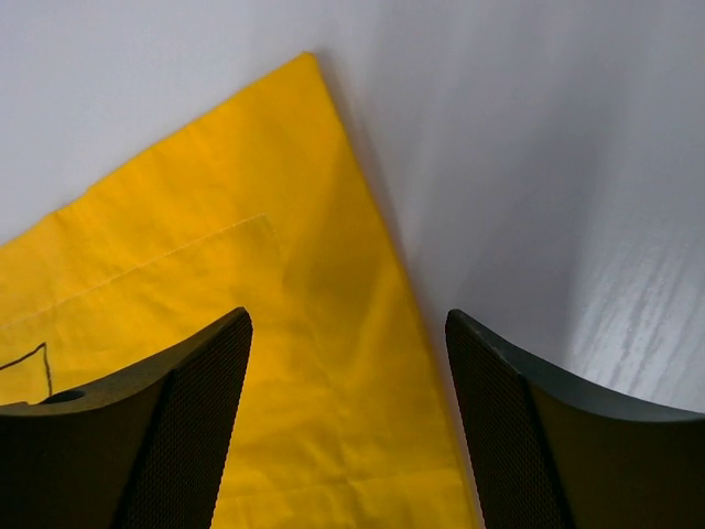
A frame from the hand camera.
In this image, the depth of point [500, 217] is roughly 13.6 cm.
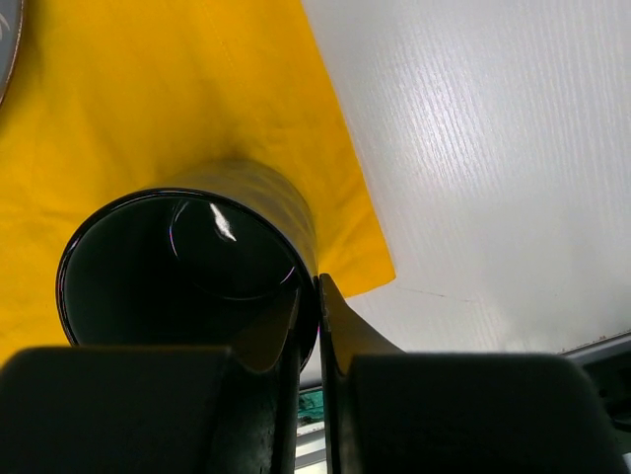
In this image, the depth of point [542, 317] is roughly 23.2 cm.
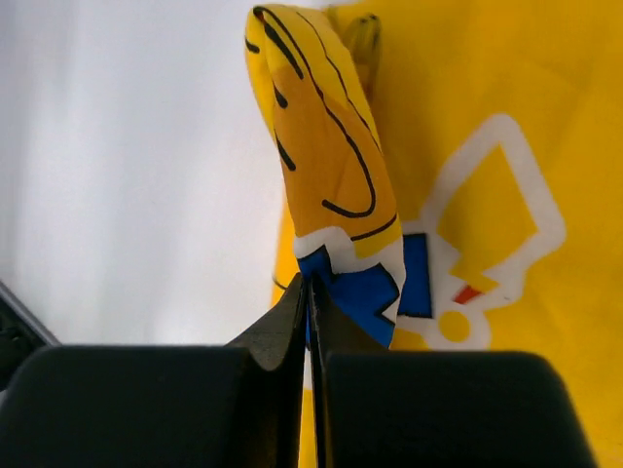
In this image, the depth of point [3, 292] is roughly 45.6 cm.
